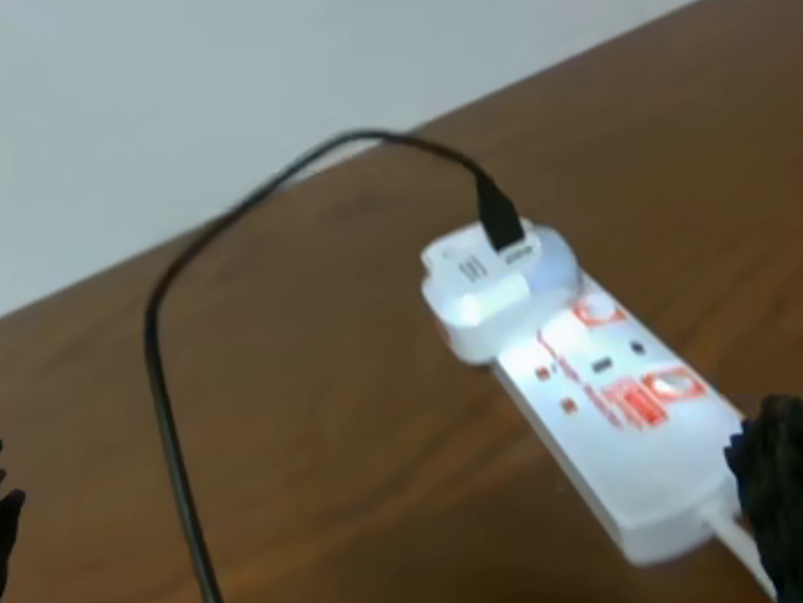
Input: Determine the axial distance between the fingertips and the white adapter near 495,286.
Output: 21.5 centimeters
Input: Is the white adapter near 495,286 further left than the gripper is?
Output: no
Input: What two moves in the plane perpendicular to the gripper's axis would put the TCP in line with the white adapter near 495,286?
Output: right: 6.5 centimeters, then down: 9.4 centimeters
